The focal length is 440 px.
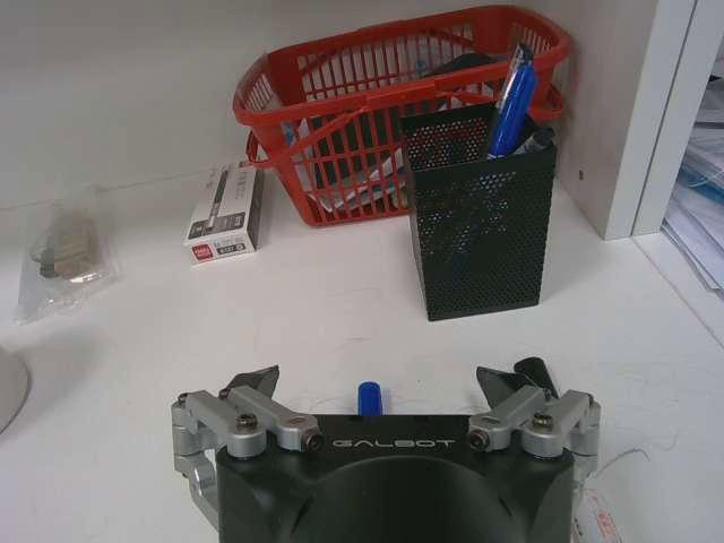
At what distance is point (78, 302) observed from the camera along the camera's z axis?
37.8 centimetres

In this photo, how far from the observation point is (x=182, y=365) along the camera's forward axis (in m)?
0.300

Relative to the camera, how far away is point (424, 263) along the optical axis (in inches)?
10.11

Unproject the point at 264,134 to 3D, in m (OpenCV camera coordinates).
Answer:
(-0.067, -0.102, 0.321)

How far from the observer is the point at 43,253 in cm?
42.1

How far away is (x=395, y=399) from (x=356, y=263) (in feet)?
0.421

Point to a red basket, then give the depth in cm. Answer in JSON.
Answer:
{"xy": [385, 102], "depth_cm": 29.2}

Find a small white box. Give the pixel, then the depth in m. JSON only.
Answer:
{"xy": [226, 209], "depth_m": 0.403}

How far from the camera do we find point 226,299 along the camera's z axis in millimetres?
345

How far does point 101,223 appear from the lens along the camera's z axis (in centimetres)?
47.0

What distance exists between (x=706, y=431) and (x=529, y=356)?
3.34 inches

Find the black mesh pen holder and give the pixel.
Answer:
(481, 226)

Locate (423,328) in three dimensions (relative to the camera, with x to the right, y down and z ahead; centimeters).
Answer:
(4.3, 3.5, 28.5)

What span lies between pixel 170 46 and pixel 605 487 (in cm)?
50.6

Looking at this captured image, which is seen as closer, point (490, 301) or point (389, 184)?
point (490, 301)

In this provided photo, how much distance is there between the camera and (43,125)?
49.0cm

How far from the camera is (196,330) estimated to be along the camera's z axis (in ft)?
1.064

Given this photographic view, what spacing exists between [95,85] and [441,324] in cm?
44.3

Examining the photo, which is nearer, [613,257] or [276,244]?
[613,257]

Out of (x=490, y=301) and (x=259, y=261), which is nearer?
(x=490, y=301)
